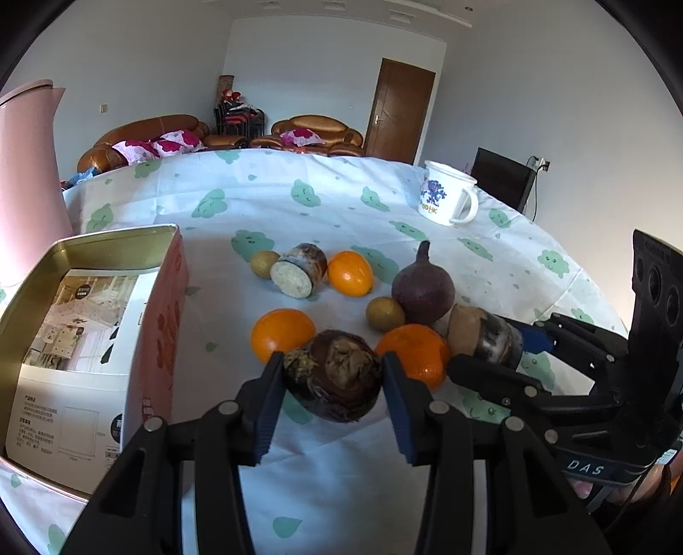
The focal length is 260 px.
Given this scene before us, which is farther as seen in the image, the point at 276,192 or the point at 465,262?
the point at 276,192

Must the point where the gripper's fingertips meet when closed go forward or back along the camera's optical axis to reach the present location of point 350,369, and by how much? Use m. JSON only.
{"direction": "back", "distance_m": 0.028}

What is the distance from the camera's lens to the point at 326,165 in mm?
417

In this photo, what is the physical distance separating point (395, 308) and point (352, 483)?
0.394 feet

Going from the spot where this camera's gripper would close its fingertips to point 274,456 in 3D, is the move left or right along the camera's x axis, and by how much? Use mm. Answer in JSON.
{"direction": "left", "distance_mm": 30}

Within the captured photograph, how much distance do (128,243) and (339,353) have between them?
201 millimetres

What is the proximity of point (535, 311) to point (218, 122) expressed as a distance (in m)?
4.377

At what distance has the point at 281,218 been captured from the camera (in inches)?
12.49

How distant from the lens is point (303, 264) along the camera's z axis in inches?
7.33

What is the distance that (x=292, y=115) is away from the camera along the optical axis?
348.5cm

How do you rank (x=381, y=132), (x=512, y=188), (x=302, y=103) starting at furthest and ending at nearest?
(x=381, y=132), (x=302, y=103), (x=512, y=188)

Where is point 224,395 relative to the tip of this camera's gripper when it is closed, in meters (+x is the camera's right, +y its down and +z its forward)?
(-0.062, 0.024, 0.000)

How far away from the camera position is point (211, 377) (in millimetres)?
138

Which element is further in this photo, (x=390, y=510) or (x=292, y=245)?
(x=292, y=245)

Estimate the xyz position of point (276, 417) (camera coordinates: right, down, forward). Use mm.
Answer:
(-23, 49, 93)

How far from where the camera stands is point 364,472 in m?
0.109

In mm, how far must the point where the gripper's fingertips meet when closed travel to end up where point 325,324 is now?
60

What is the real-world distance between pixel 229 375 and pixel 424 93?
469.8cm

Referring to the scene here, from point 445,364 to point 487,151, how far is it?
2.055m

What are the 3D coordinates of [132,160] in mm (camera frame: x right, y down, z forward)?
(-1670, -1091, 1473)

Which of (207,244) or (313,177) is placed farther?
(313,177)

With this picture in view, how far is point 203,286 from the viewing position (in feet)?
0.648

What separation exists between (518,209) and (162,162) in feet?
5.363

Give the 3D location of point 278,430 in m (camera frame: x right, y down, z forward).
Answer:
(-0.029, 0.073, 0.122)

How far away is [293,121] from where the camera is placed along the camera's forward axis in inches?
128.20

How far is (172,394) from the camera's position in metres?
0.122

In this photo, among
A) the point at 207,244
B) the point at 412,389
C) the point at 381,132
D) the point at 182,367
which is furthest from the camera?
the point at 381,132
